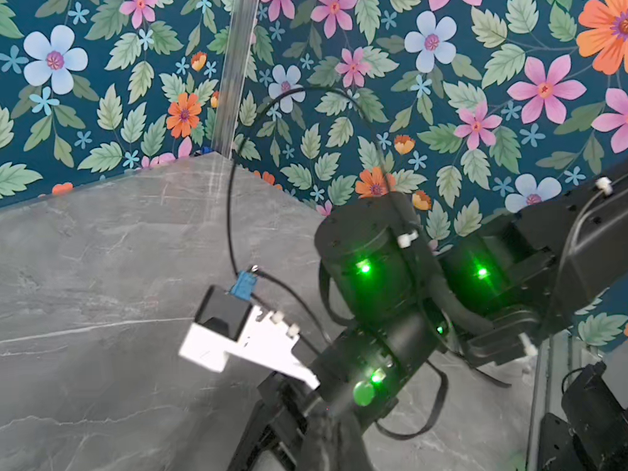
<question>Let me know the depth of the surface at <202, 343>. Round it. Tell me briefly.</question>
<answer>The camera sees the surface at <202, 343> at a depth of 27 cm.</answer>
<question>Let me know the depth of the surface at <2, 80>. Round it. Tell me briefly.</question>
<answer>The camera sees the surface at <2, 80> at a depth of 55 cm.</answer>
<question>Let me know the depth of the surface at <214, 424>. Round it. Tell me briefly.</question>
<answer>The camera sees the surface at <214, 424> at a depth of 43 cm.</answer>
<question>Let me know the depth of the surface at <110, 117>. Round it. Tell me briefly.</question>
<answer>The camera sees the surface at <110, 117> at a depth of 70 cm.</answer>
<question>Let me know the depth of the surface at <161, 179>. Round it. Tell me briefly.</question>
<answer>The camera sees the surface at <161, 179> at a depth of 76 cm.</answer>
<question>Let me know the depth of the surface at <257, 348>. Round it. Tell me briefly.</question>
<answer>The camera sees the surface at <257, 348> at a depth of 28 cm.</answer>
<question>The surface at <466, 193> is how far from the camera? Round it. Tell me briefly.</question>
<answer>Looking through the camera, the surface at <466, 193> is about 73 cm away.</answer>
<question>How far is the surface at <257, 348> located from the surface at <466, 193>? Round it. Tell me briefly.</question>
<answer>The surface at <466, 193> lies at a distance from the surface at <257, 348> of about 56 cm.</answer>
